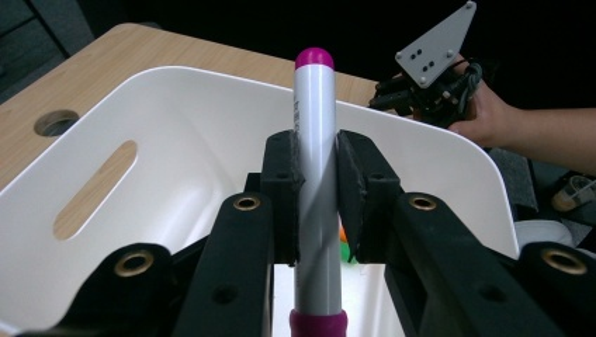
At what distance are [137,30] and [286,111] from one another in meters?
0.443

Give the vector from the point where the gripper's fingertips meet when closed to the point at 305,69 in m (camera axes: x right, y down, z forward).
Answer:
(-0.002, -0.034, 0.011)

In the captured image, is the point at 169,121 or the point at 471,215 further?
the point at 169,121

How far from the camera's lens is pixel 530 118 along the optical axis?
0.341 m

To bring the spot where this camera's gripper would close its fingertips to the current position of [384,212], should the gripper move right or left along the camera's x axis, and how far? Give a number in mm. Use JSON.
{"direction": "right", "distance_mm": 19}

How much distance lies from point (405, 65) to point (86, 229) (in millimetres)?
307

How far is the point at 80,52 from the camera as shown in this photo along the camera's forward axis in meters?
0.475

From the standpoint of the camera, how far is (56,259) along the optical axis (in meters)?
0.188

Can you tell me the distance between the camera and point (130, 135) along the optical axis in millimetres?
224

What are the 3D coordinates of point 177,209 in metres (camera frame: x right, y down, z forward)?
(-0.116, 0.040, 0.295)

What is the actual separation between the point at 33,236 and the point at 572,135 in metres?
0.501

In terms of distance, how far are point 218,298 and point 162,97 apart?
0.717 feet

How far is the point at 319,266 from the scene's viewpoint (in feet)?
0.335

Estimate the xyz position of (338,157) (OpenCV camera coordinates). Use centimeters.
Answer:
(1.5, -0.4, 11.3)

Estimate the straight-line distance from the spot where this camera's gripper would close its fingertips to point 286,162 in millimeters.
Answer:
19

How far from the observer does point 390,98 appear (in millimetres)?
366

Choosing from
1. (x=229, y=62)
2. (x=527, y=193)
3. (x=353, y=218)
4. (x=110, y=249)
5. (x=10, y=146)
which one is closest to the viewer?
(x=353, y=218)

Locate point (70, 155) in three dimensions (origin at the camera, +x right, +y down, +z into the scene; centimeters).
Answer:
(-13.6, -0.8, 18.1)

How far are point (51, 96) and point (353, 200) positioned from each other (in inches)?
19.23

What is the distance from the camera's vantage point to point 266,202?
0.254 ft

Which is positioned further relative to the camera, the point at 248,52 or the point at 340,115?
the point at 248,52

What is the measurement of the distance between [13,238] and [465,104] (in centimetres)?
36.5

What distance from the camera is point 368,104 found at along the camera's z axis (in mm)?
388

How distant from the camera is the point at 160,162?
0.262 meters

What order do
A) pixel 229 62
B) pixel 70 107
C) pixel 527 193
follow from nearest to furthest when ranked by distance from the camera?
pixel 70 107 → pixel 229 62 → pixel 527 193

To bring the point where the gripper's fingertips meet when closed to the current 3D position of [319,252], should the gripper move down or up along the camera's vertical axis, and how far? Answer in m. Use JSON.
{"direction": "down", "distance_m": 0.033}

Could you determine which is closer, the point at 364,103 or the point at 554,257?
the point at 554,257
